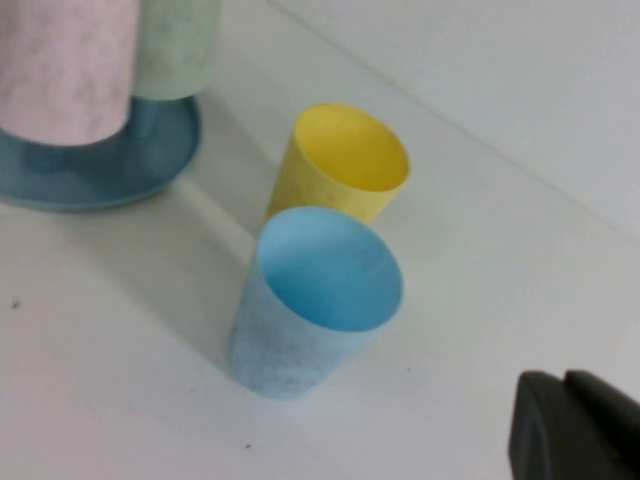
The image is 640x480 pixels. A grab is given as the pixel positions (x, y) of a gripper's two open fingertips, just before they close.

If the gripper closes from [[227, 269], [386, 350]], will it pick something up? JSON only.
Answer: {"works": true}

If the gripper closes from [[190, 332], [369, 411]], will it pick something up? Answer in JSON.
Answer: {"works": false, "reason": "slips"}

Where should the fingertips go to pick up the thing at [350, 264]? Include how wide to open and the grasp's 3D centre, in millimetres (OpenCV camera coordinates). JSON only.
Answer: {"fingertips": [[237, 250], [387, 347]], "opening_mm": 90, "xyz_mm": [-3, 23, 306]}

